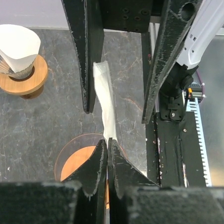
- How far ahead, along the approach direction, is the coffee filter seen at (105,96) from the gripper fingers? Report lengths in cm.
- 1.8 centimeters.
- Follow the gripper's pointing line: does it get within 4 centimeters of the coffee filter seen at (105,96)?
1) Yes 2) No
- 1)
